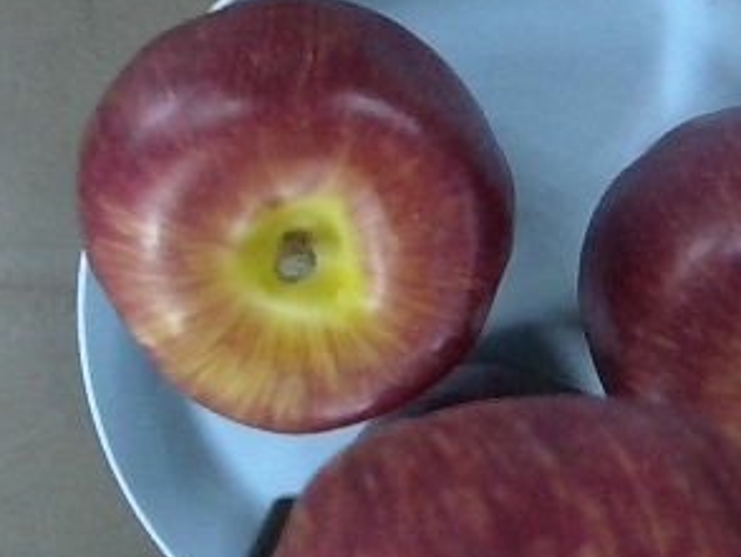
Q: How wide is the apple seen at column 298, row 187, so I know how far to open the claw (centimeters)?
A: 6.9 cm
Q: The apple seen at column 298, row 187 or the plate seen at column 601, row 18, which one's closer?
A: the apple
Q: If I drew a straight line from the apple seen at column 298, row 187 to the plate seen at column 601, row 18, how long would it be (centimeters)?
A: 8.9 cm
